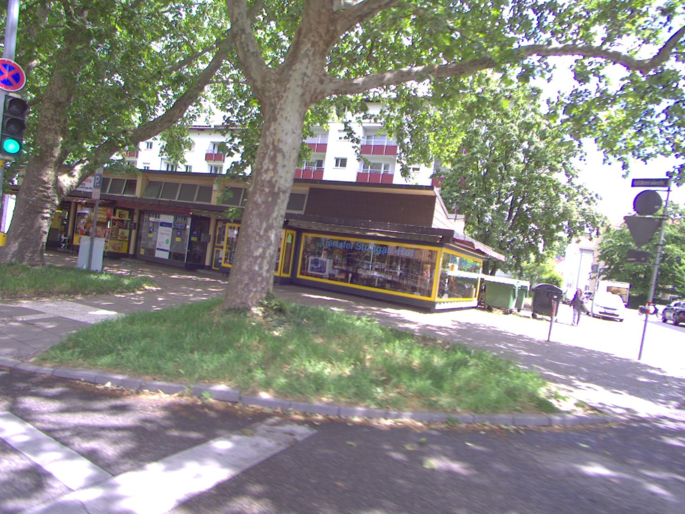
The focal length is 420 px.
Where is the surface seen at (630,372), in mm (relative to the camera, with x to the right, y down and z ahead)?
(5939, 2302, 8837)

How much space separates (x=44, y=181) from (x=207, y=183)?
29.2 feet

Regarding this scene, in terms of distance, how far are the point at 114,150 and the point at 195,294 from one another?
4494 millimetres

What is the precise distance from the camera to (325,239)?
607 inches

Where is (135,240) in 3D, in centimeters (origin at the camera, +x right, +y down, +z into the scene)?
(-972, -74, 1953)

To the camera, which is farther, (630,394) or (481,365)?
(630,394)

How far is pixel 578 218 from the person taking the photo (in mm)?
21096

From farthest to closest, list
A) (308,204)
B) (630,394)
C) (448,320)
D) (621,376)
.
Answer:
(308,204) > (448,320) > (621,376) > (630,394)

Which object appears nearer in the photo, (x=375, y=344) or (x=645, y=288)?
(x=375, y=344)

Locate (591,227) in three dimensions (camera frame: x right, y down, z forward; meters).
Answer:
(13.78, -1.56, 23.89)

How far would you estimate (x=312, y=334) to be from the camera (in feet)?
20.9

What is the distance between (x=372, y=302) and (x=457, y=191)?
12395mm

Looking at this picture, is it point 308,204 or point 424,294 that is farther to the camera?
point 308,204

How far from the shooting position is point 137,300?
362 inches

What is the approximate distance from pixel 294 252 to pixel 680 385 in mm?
11583

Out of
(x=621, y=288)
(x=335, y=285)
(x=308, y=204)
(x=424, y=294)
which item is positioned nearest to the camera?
(x=424, y=294)

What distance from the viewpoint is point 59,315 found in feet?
23.0

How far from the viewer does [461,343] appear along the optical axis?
334 inches

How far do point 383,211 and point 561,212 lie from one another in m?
11.5

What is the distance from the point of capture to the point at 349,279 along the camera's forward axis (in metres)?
14.9

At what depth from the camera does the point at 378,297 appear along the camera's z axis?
14060 mm

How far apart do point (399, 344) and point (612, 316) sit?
23090 millimetres

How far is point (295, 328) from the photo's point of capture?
639cm
